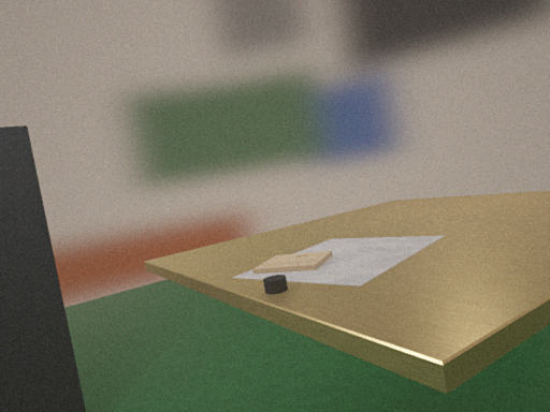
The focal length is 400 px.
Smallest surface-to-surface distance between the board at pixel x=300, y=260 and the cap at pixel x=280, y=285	9.5 centimetres
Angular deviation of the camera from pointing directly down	86°
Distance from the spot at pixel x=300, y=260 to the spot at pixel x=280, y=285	17.6 centimetres
